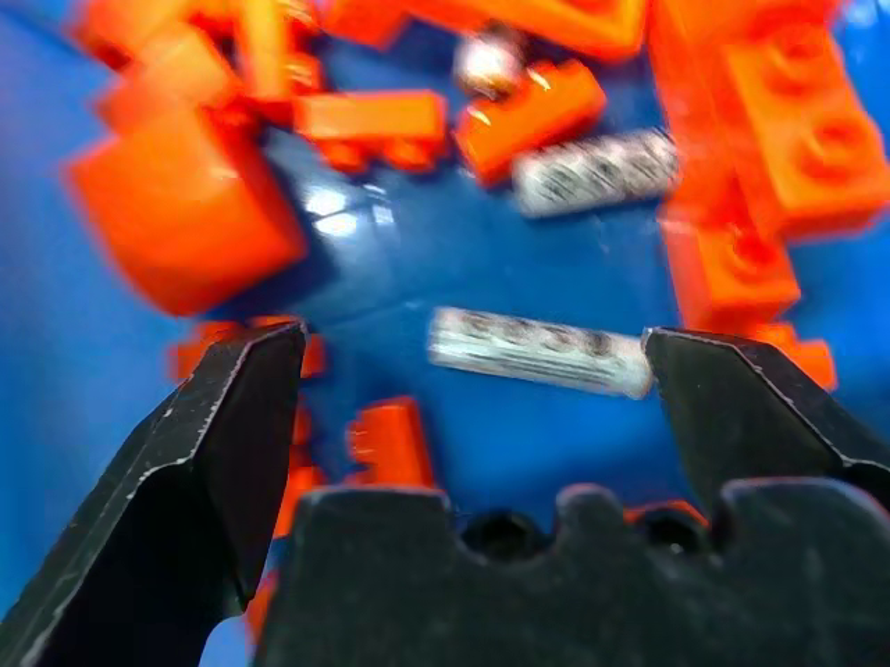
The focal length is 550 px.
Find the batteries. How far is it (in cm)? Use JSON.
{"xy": [541, 350], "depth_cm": 11.9}
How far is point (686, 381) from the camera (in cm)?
9.1
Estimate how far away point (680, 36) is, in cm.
10.5
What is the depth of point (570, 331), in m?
0.121
